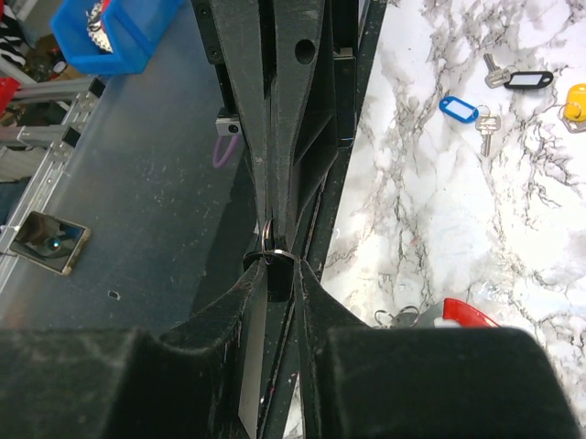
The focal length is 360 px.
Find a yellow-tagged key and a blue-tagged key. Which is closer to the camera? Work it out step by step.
Yellow-tagged key: at (572, 105), depth ≈ 36.3 cm
Blue-tagged key: at (454, 107), depth ≈ 41.5 cm
Compare the depths: 36.3 < 41.5
Closer: yellow-tagged key
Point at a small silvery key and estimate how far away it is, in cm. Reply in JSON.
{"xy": [487, 123], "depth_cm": 39.5}
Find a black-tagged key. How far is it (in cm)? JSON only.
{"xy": [522, 80], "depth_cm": 39.1}
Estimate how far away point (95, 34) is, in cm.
68.8
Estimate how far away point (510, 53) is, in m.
0.42
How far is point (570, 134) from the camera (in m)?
0.36
